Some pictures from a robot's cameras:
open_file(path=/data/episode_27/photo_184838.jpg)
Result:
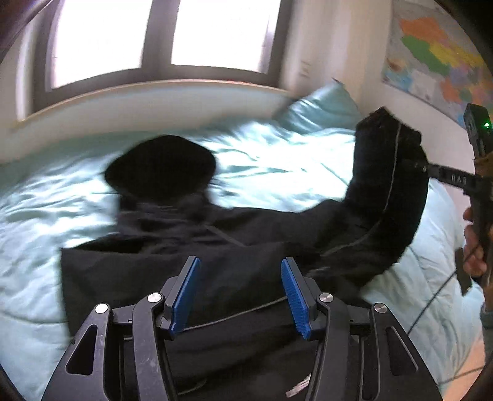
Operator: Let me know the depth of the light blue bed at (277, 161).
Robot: The light blue bed at (277, 161) has a depth from the camera of 0.612m.
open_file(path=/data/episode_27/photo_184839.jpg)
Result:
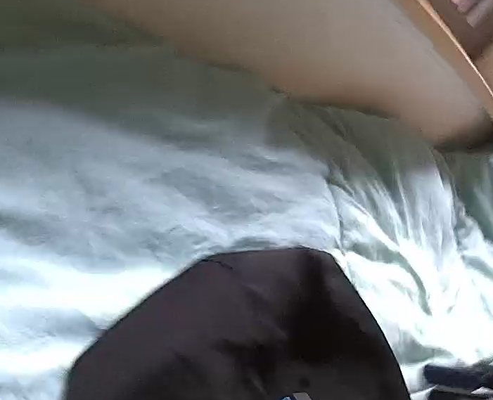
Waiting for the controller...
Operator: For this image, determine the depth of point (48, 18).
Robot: In this image, the depth of point (48, 18) is roughly 0.284m.
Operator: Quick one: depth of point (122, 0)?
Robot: Point (122, 0) sits 0.326m from the camera.
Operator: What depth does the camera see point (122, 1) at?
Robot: Measured from the camera, point (122, 1) is 0.327m away.
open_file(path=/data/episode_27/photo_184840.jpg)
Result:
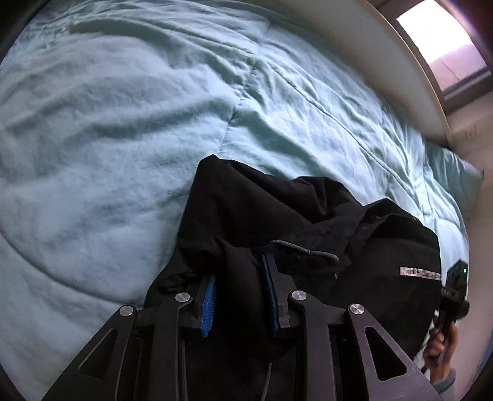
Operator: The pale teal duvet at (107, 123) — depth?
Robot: The distance between the lens and the pale teal duvet at (107, 123) is 0.118m.
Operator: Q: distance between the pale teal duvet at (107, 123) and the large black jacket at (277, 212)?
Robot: As the crow flies, the pale teal duvet at (107, 123) to the large black jacket at (277, 212) is 0.161m.
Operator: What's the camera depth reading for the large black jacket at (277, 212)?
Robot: The large black jacket at (277, 212) sits 0.143m from the camera.
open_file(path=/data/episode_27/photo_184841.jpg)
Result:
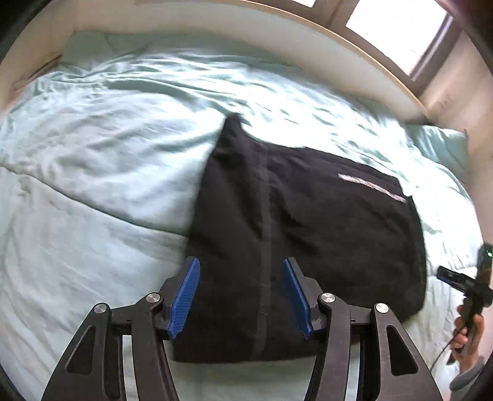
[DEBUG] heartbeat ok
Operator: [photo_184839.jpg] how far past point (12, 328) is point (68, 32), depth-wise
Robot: Compared with point (12, 328), point (68, 32) is farther from the lens by 0.119m.
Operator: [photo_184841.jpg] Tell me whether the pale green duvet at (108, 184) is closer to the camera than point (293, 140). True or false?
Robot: true
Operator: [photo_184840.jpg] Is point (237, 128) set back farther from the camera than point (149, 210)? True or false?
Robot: true
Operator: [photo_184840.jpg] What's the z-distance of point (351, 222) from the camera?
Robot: Relative to the camera, point (351, 222) sits at a depth of 0.148m.
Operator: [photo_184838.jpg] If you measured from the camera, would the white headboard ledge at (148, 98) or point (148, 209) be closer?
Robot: Weighing the white headboard ledge at (148, 98) against point (148, 209) for camera distance, the nearer is point (148, 209).
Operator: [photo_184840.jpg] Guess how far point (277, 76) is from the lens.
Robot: The distance from the camera to point (277, 76) is 0.213m.
